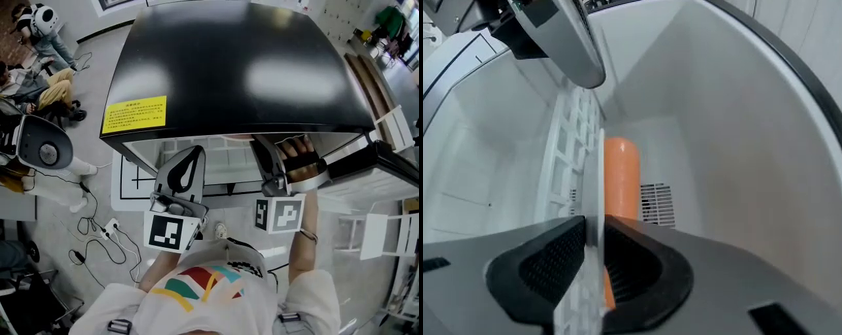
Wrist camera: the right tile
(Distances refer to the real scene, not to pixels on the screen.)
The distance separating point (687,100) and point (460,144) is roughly 399 mm.
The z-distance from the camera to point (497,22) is 72 mm.
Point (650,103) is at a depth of 245 mm.
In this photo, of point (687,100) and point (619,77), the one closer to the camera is point (619,77).
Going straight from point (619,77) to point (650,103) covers 72 mm.
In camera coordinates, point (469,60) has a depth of 182 mm.
